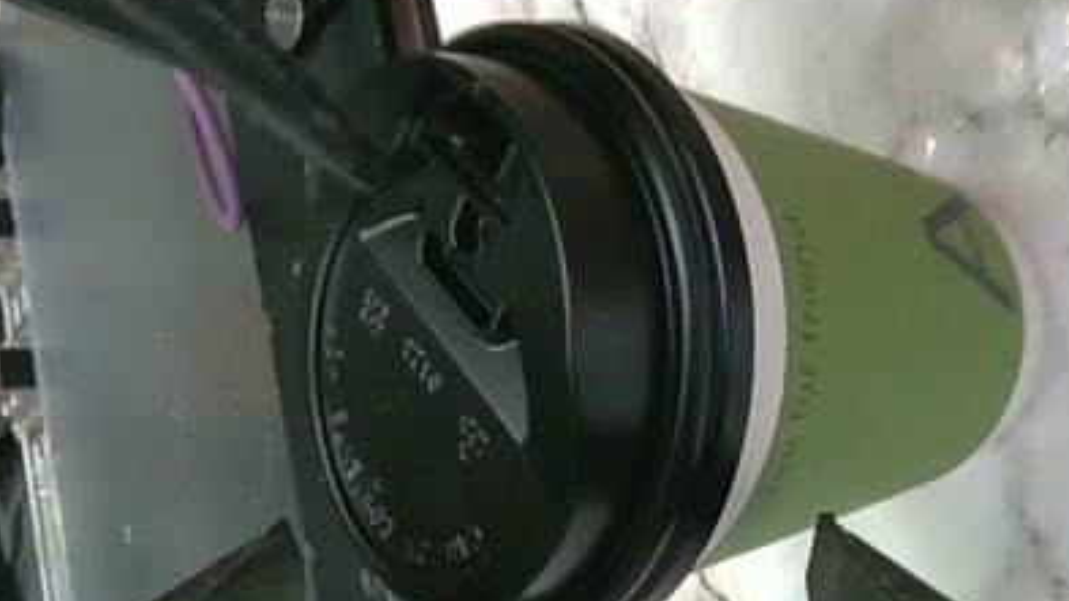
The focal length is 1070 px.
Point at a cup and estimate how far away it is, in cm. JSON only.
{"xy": [646, 327], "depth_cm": 12.5}
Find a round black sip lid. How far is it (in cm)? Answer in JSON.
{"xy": [529, 387], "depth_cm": 13.0}
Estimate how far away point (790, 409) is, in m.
0.14
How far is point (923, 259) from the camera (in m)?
0.17
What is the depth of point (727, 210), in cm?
12.9
